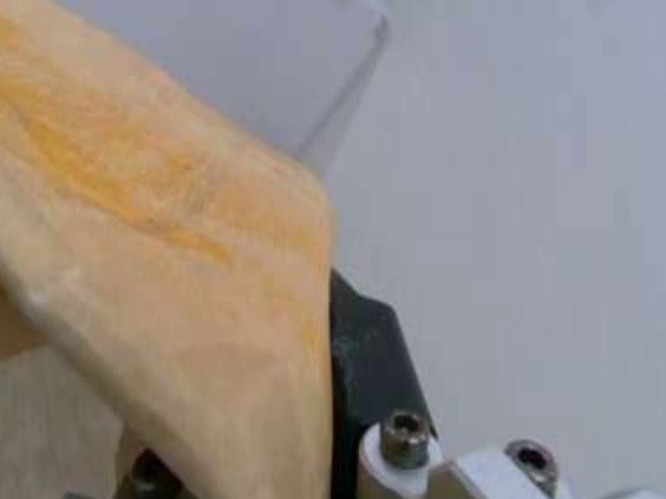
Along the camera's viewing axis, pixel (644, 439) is 35.9 inches out.
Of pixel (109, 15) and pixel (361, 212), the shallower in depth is pixel (109, 15).
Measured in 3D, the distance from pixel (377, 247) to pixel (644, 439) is 20.4 inches.
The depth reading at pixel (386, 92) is 48.5 inches.
